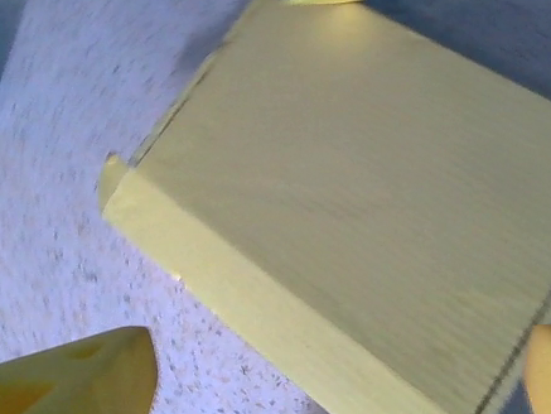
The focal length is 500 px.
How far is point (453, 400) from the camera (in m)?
0.191
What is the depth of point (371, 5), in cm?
28.1
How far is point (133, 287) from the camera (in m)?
0.270
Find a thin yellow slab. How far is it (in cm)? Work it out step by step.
Pixel: (378, 207)
Edge pixels: (160, 124), (545, 320)
Apparent size = sqrt((545 - 160)^2 + (320 - 124)^2) = 432 px
Actual size: about 19.9 cm
Distance = focal length * actual size / apparent size = 500 * 19.9 / 432 = 23.0 cm
